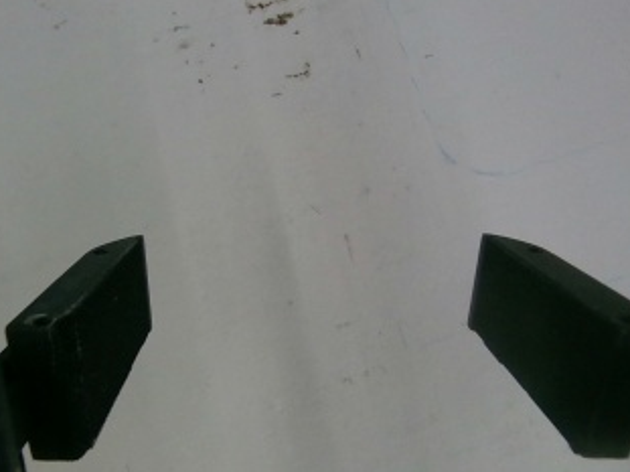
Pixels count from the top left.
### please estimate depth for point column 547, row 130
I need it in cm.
25.4 centimeters.

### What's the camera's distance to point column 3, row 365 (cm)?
6.2 centimeters.

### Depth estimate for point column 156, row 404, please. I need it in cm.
20.6 centimeters.

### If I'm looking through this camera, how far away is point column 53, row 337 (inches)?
2.4 inches.

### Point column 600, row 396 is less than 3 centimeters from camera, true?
No.

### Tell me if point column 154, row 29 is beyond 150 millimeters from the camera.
Yes.

